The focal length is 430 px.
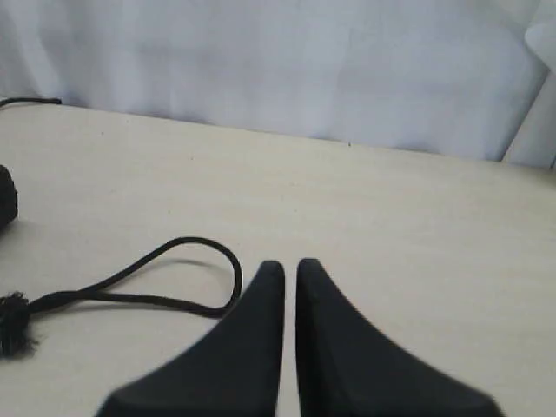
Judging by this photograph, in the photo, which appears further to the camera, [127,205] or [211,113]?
[211,113]

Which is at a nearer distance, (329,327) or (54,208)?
(329,327)

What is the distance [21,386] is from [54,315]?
0.06 metres

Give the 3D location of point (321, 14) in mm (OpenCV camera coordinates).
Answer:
(57, -231, 561)

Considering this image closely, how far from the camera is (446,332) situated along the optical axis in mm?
365

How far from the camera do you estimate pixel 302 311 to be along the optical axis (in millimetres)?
99

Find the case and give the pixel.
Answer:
[5, 195]

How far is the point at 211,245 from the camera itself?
0.41 metres

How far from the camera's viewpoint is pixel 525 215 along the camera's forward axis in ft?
1.85

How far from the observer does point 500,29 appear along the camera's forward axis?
1.826ft

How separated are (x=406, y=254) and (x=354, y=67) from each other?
0.28 meters

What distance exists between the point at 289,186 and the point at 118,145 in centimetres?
24.0

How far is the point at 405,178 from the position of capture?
0.61m

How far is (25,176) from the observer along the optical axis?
1.587ft

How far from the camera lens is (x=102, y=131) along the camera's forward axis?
61.3cm

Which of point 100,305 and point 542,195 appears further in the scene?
point 542,195

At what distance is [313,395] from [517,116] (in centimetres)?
66.7

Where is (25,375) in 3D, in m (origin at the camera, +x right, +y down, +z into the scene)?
(-0.165, 0.121, 0.283)
